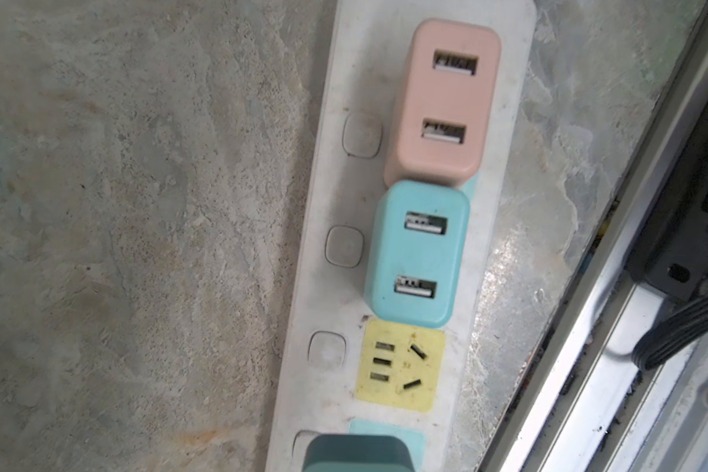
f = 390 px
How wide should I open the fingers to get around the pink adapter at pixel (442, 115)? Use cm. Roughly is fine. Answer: about 3 cm
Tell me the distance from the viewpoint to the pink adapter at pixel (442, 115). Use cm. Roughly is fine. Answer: about 11 cm
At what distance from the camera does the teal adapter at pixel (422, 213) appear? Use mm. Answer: about 118 mm
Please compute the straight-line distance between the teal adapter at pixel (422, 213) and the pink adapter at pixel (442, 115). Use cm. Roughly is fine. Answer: about 3 cm
